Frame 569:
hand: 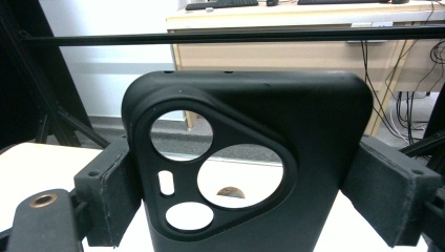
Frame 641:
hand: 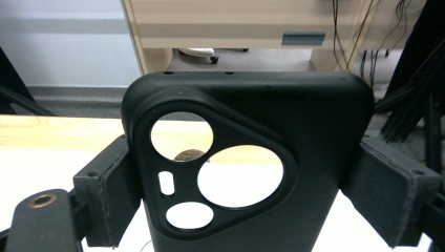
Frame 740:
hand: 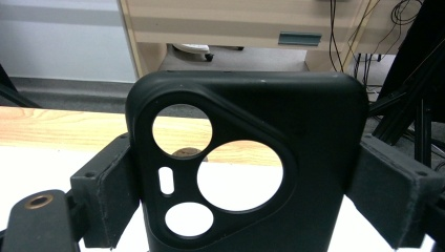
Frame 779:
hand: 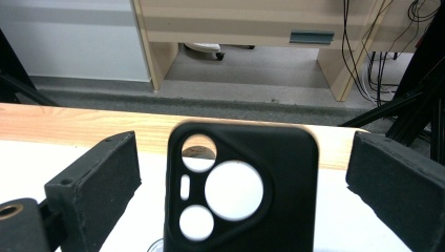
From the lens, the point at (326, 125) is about 127.0 cm away.
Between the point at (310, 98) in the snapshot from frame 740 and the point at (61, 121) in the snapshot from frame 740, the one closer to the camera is the point at (310, 98) in the snapshot from frame 740.
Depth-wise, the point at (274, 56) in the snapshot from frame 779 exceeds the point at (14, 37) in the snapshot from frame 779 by 56.8 cm.
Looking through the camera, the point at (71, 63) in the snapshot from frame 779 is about 140.7 cm away.
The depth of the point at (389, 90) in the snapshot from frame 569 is 121.0 cm.
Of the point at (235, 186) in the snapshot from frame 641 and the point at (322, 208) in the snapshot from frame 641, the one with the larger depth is the point at (235, 186) in the snapshot from frame 641.
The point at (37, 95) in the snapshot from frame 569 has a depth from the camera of 129.5 cm.
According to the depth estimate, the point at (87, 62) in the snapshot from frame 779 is 139.1 cm from the camera.
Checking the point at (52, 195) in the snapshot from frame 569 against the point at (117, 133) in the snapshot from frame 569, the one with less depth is the point at (52, 195) in the snapshot from frame 569.
